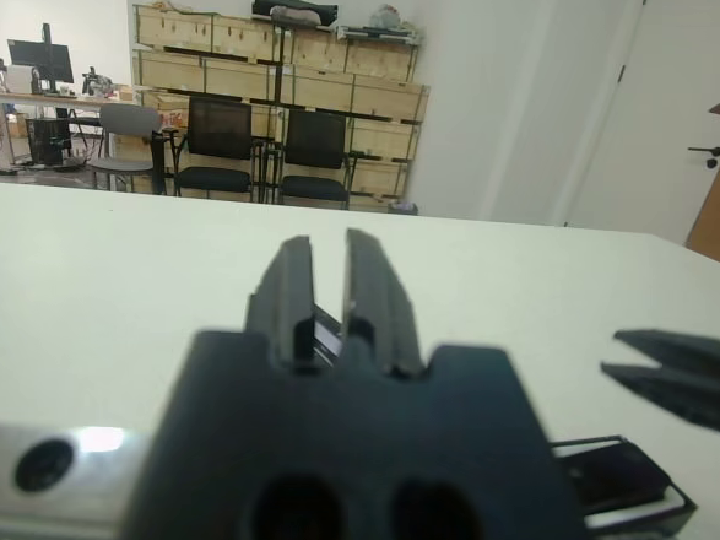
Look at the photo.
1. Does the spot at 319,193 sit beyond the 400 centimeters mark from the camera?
no
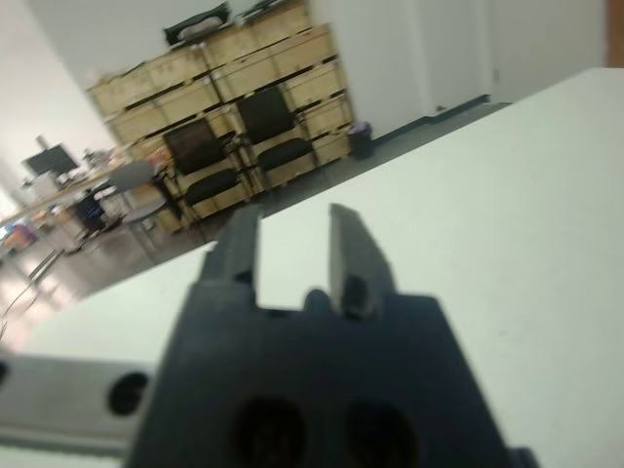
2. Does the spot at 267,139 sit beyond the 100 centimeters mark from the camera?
yes
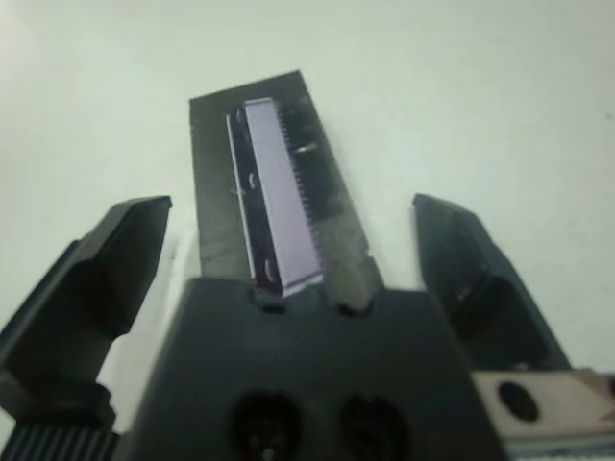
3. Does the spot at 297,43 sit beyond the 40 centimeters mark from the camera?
no
